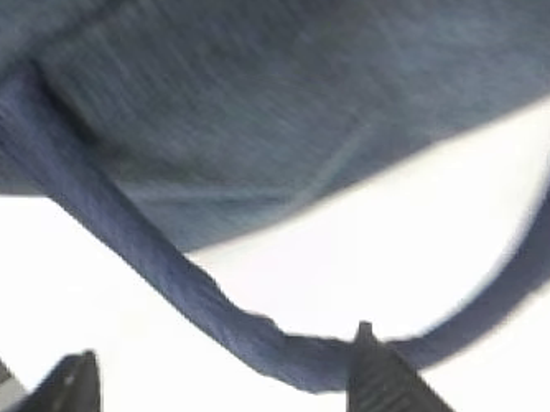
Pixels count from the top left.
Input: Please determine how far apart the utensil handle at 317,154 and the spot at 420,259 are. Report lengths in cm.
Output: no utensil handle in view
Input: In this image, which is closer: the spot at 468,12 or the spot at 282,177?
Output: spot at 468,12
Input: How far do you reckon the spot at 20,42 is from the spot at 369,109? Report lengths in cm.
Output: 10.3
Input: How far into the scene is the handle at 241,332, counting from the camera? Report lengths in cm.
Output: 17.3
